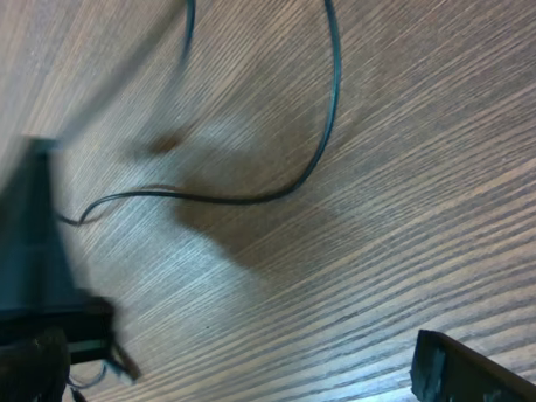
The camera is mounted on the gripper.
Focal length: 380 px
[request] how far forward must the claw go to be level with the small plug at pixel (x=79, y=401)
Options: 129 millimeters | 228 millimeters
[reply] 228 millimeters
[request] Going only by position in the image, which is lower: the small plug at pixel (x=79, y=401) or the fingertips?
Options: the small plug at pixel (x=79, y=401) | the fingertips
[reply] the small plug at pixel (x=79, y=401)
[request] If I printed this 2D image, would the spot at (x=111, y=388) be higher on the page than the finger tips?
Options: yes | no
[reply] no
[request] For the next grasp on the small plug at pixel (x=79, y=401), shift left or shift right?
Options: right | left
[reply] left
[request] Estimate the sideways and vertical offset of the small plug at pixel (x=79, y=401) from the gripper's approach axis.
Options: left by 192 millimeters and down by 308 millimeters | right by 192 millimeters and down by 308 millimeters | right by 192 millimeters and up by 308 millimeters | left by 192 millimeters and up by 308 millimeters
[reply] left by 192 millimeters and down by 308 millimeters
